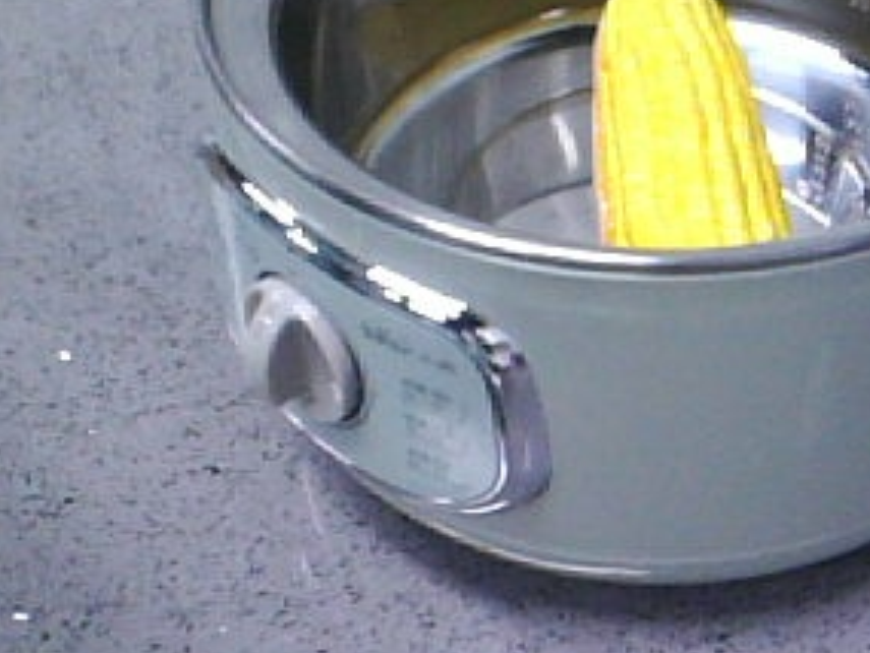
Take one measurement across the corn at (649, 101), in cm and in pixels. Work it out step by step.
Physical size ≈ 4.4 cm
Edge pixels: (595, 111), (749, 85)
Size in pixels = √((749 − 595)² + (111 − 85)²) = 156 px
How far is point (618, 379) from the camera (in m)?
0.33
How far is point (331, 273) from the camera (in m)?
0.34
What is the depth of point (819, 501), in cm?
37.1
